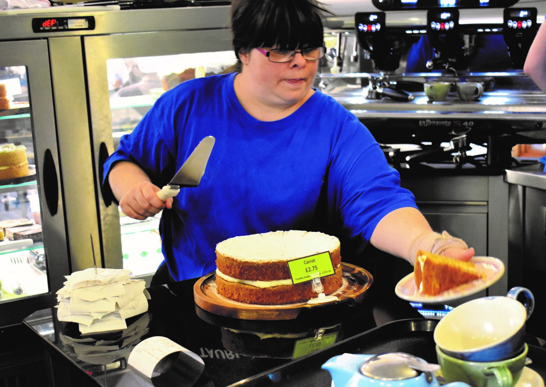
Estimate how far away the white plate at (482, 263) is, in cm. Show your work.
Edges: (396, 294), (504, 266)
True size ≈ 18.8 cm
Size in the image = √((504 - 396)² + (294 - 266)²) = 112 px
Focal length ≈ 580 px
Depth = focal length · true size / size in the image = 580 · 18.8 / 112 = 97.4 cm
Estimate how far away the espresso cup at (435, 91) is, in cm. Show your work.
Edges: (424, 91), (449, 91)
True size ≈ 13.2 cm
Size in the image = 449 - 424 = 25 px
Depth = focal length · true size / size in the image = 580 · 13.2 / 25 = 306.2 cm
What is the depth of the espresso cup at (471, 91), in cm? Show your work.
Edges: (457, 91), (483, 91)
True size ≈ 13.4 cm
Size in the image = 483 - 457 = 26 px
Depth = focal length · true size / size in the image = 580 · 13.4 / 26 = 298.9 cm
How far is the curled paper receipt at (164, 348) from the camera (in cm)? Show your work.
Edges: (127, 362), (203, 364)
True size ≈ 13.7 cm
Size in the image = √((203 - 127)² + (364 - 362)²) = 76 px
Depth = focal length · true size / size in the image = 580 · 13.7 / 76 = 104.6 cm
